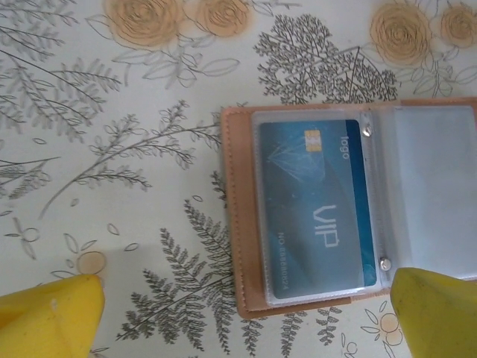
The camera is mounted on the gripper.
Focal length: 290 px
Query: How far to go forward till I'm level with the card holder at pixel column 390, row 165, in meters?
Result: 0.076 meters
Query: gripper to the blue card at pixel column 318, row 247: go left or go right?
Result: Right
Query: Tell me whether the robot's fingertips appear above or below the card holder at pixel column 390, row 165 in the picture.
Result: Below
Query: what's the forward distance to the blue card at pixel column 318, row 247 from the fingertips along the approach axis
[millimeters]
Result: 44 millimeters
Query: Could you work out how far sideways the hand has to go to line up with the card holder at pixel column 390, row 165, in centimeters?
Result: Right by 7.9 centimeters
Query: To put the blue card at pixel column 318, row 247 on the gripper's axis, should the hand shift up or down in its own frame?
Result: Down
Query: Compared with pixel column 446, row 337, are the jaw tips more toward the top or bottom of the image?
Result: Top
